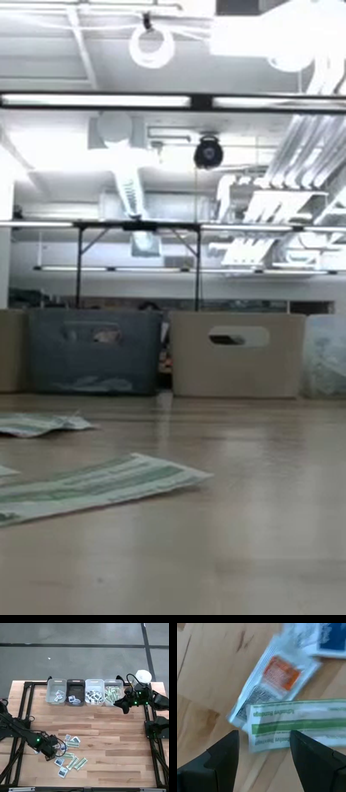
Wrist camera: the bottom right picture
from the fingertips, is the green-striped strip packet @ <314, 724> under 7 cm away yes
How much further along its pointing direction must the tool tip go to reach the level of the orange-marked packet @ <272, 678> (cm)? The orange-marked packet @ <272, 678> lies ahead of the gripper tips, along the gripper axis, by 1.7 cm.
